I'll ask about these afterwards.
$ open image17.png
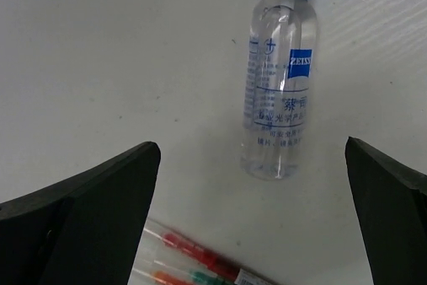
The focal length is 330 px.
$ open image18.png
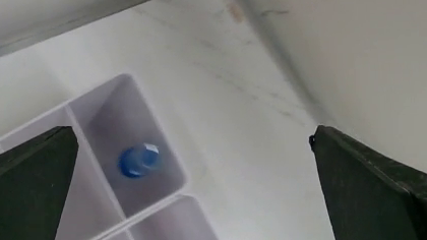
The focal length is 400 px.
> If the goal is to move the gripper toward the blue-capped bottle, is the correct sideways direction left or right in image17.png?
right
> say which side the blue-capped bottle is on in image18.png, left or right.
left
